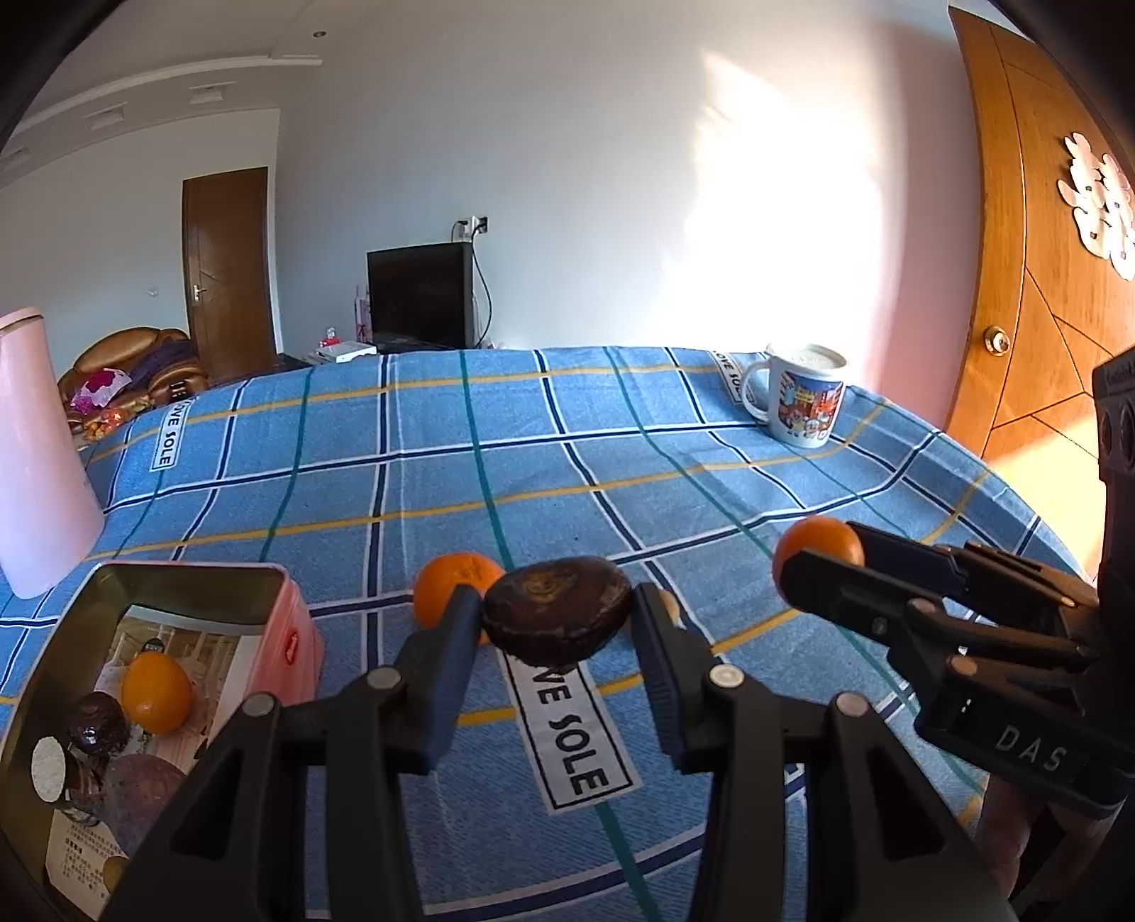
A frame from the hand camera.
For a narrow frame that holds only half the photo, right or left, which half should go in so the printed mug is excluded? left
If the aim is to nudge the printed mug so it ends up nearer the dark brown fruit at x=557, y=618, should the gripper contact the printed mug on its left or right side from the camera's perspective? right
Flicking between left and right images of a stereo camera here, which would appear to jump more: the printed mug or the dark brown fruit at x=557, y=618? the dark brown fruit
Someone directly in front of the camera, looking back at it, wants to face the pink tin at x=284, y=639. Should they turn right or left? right
A rangefinder aimed at the dark brown fruit at x=557, y=618 accidentally measured the printed mug instead. Is the resulting reading for the dark brown fruit at x=557, y=618 too high or too low? too high
Measuring distance in pixels from the image's bottom edge, which of the printed mug or the dark brown fruit at x=557, y=618 is farther? the printed mug
